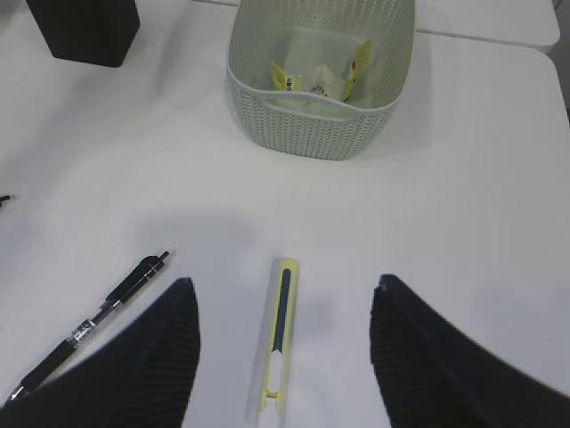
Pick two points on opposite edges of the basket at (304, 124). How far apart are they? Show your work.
True size ≈ 15.0 cm
Edges: (229, 79), (404, 79)
Size in the image = 404 - 229 = 175 px
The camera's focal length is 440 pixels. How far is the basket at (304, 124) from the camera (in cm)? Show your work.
Depth = focal length × true size / size in the image = 440 × 15.0 / 175 = 37.7 cm
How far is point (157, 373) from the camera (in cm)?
8.5
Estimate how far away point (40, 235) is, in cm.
36.8
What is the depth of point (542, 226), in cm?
40.1
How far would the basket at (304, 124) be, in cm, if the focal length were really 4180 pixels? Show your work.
Depth = focal length × true size / size in the image = 4180 × 15.0 / 175 = 358.3 cm
